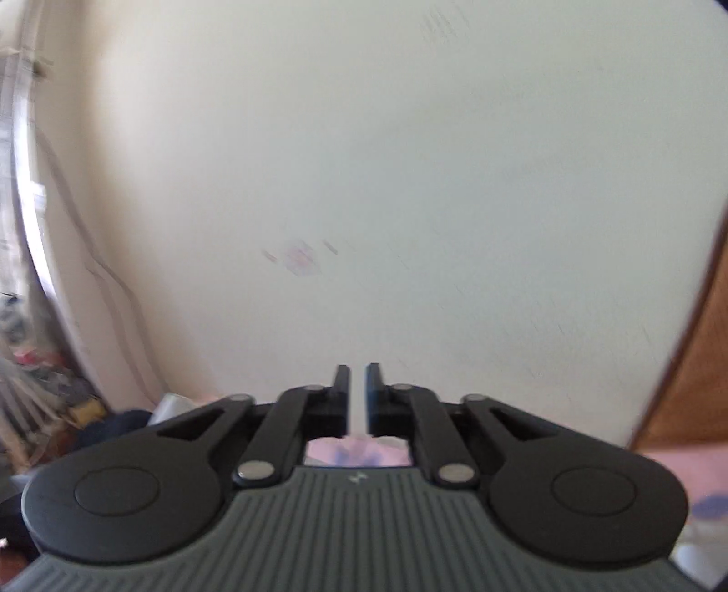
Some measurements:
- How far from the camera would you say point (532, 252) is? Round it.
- 9 in
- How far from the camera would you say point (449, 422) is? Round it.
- 3 in
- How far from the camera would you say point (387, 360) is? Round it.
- 14 in
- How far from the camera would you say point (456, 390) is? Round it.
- 12 in
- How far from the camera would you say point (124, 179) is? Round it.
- 17 in
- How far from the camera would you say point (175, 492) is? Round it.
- 2 in
